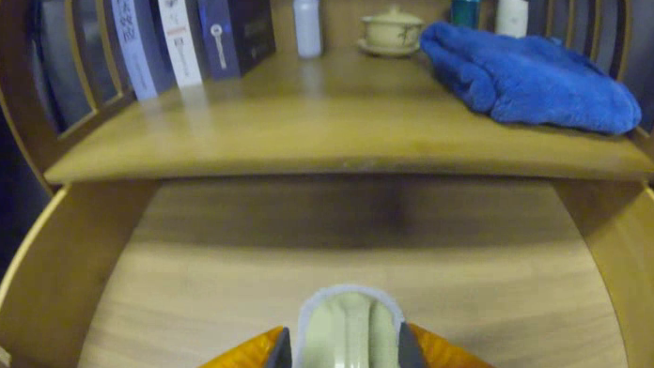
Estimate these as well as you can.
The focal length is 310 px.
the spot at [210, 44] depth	30 centimeters.
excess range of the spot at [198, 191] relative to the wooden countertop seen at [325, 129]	15 centimeters.
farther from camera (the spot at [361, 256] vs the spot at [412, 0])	The spot at [412, 0].
